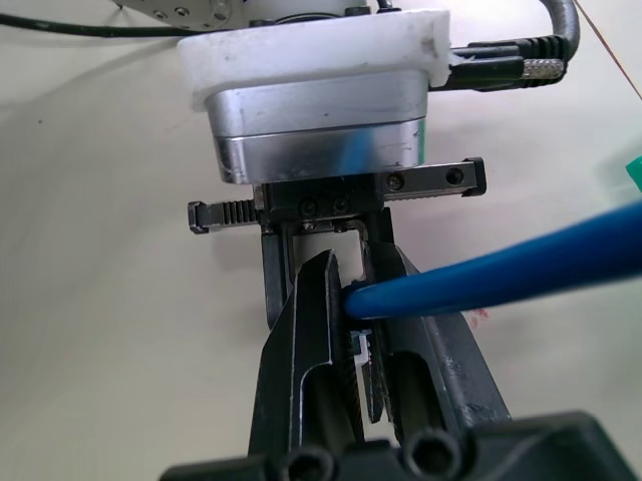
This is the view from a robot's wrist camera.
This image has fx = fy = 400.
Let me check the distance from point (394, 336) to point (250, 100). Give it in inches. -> That's roughly 2.1 inches.
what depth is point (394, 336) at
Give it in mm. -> About 66 millimetres from the camera.
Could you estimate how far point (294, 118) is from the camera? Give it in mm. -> Around 76 millimetres.
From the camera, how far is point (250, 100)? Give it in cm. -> The camera is 7.8 centimetres from point (250, 100).
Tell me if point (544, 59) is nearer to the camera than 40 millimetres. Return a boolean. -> false
